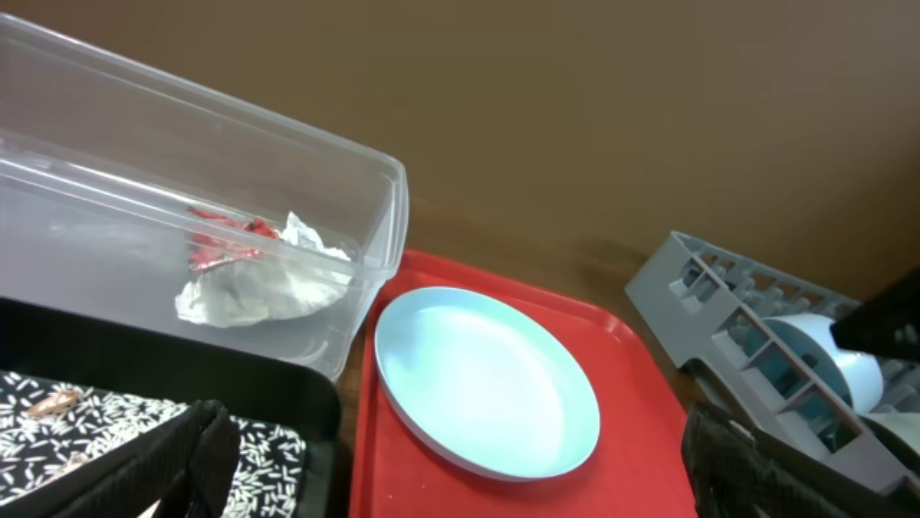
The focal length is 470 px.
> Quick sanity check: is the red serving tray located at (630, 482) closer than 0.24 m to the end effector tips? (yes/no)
no
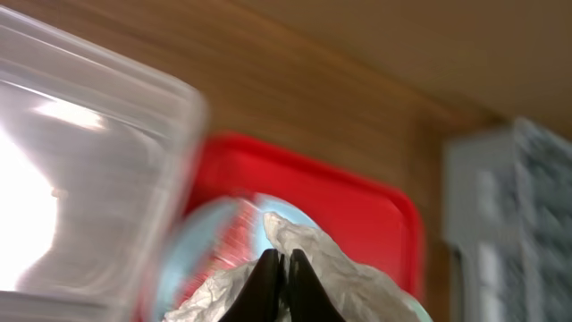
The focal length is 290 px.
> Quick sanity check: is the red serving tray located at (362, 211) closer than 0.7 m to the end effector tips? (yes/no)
yes
